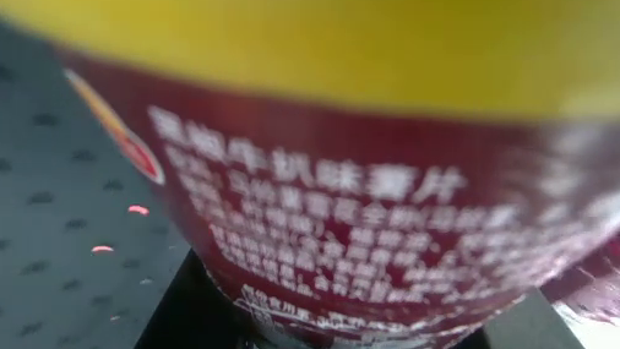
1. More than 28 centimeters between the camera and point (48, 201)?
no
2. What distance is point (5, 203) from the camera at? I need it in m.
0.155 meters
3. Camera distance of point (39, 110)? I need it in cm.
14.8 centimeters
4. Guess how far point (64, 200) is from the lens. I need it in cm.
17.6 centimeters
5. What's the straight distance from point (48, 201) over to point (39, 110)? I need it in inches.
1.7 inches
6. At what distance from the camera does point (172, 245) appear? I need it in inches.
9.9 inches
